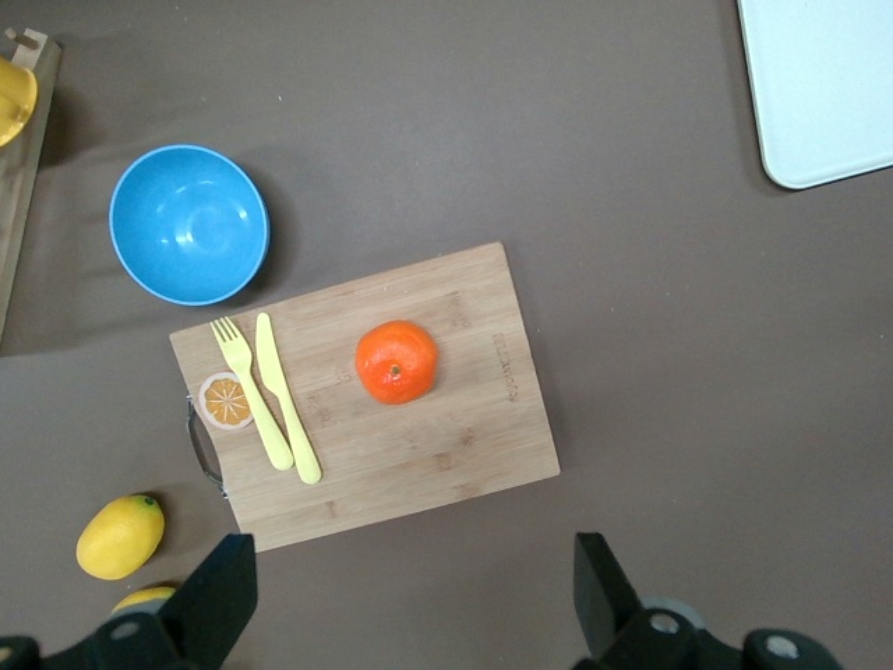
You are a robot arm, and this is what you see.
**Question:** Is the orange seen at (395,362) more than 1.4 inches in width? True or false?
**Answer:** true

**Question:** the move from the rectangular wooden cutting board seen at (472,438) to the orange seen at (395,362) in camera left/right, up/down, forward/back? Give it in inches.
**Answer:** left by 2.7 inches, up by 3.1 inches and back by 2.6 inches

